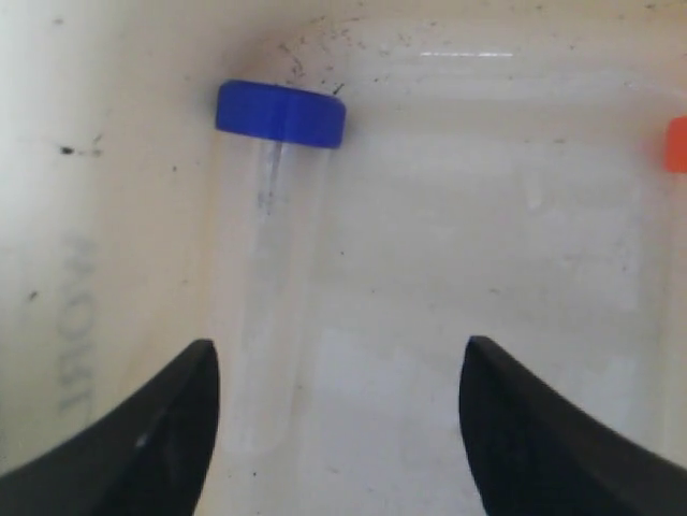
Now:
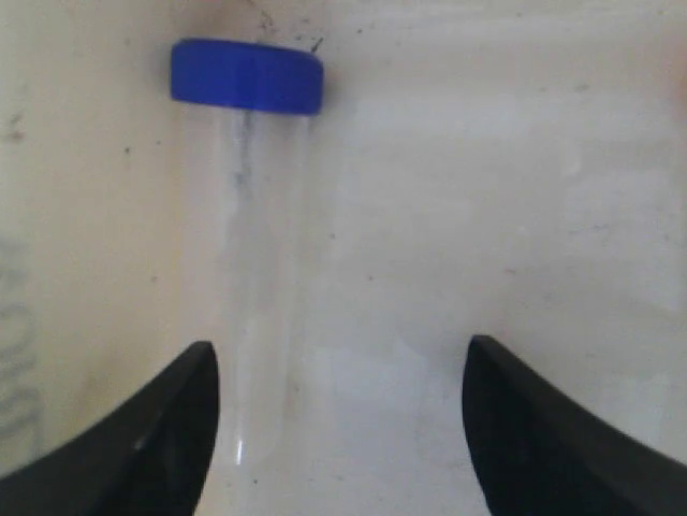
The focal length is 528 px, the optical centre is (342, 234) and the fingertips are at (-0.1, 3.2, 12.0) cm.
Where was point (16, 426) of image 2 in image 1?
[74, 401]
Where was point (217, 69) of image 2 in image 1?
[257, 108]
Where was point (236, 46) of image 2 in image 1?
[274, 89]
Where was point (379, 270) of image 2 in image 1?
[379, 283]
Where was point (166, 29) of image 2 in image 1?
[218, 70]
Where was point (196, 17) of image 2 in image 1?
[242, 61]
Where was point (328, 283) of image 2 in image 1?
[334, 293]
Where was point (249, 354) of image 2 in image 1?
[262, 352]
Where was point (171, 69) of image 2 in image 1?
[217, 103]
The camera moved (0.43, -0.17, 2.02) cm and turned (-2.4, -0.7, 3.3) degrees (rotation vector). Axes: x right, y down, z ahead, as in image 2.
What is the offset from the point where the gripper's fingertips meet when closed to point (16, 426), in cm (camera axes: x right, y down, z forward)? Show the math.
Same point in image 1: (74, 401)
Lens distortion: small
With the camera's turn undone = (74, 401) rotated by (2.4, 0.7, -3.3) degrees = (95, 391)
Disparity in x = 95 - 16 = 79 px
Pixels from centre = 95 - 342 = -247 px
Depth = (focal length * move right - pixels from centre * move ahead) / disparity = (528 * 0.43 - (-247) * 2.02) / 79 = (227.04 - (-498.94)) / 79 = 725.98 / 79 = 9.2 cm
Right of the camera = (x - centre x) * depth / focal length = (16 - 342) * 9.2 / 528 = -5.7 cm
Down from the camera = (y - centre y) * depth / focal length = (426 - 234) * 9.2 / 528 = 3.3 cm
From the fingertips = (right, down, depth) - fingertips = (-5.7, 3.3, 9.2) - (-0.1, 3.2, 12.0) = (-5.6, 0.1, -2.8) cm
Would closing now pinch that exact spot? no
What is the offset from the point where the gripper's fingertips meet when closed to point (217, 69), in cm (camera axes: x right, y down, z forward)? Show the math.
Same point in image 1: (257, 108)
Lens distortion: small
With the camera's turn undone = (257, 108) rotated by (2.4, 0.7, -3.3) degrees = (255, 90)
Disparity in x = 255 - 217 = 38 px
Pixels from centre = 255 - 342 = -87 px
Depth = (focal length * move right - pixels from centre * move ahead) / disparity = (528 * 0.43 - (-87) * 2.02) / 38 = (227.04 - (-175.74)) / 38 = 402.78 / 38 = 10.6 cm
Right of the camera = (x - centre x) * depth / focal length = (217 - 342) * 10.6 / 528 = -2.5 cm
Down from the camera = (y - centre y) * depth / focal length = (69 - 234) * 10.6 / 528 = -3.3 cm
From the fingertips = (right, down, depth) - fingertips = (-2.5, -3.3, 10.6) - (-0.1, 3.2, 12.0) = (-2.4, -6.5, -1.4) cm
Would closing now pinch that exact spot? no
